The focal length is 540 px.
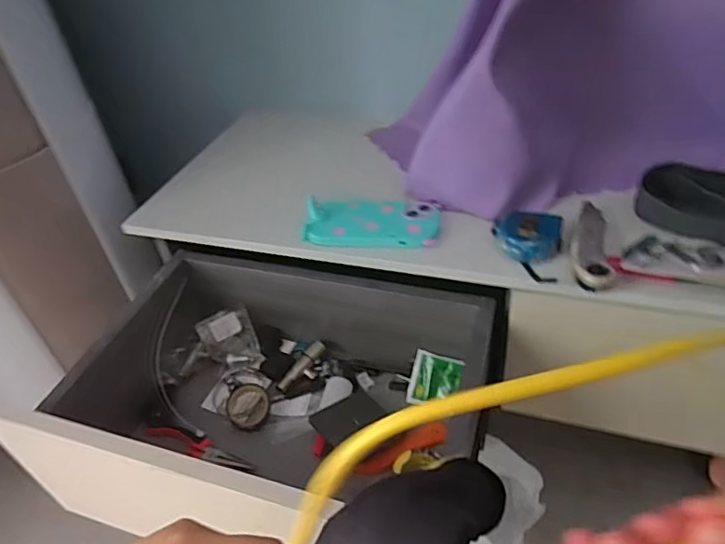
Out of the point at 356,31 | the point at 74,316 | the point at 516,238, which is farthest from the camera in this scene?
the point at 356,31

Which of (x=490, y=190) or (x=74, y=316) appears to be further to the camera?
(x=74, y=316)

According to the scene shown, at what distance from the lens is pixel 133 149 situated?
0.882m

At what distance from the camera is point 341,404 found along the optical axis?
2.256 ft

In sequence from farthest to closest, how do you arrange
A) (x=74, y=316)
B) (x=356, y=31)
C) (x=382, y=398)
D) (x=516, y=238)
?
(x=356, y=31)
(x=74, y=316)
(x=382, y=398)
(x=516, y=238)

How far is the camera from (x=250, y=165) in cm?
100.2

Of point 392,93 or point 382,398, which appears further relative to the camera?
point 392,93

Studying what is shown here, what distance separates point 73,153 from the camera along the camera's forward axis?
0.745 m

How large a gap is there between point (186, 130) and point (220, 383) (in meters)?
0.455

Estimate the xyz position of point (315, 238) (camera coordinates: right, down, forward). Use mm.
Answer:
(-58, -41, 658)

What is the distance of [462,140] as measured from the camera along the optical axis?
0.622 m

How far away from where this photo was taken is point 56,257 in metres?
0.749

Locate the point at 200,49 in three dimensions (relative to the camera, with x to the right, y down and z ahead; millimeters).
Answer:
(-271, -371, 905)

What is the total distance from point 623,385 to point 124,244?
27.75 inches

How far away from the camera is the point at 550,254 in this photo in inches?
23.08

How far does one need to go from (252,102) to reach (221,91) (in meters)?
0.060

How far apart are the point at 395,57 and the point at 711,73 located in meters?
0.553

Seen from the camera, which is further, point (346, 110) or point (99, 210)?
point (346, 110)

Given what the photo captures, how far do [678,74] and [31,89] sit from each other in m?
0.773

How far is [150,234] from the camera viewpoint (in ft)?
2.411

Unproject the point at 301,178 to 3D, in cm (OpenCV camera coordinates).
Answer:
(-11.9, -18.1, 104.9)

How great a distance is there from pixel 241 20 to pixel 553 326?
0.716 metres

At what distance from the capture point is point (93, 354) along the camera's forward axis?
0.644 m
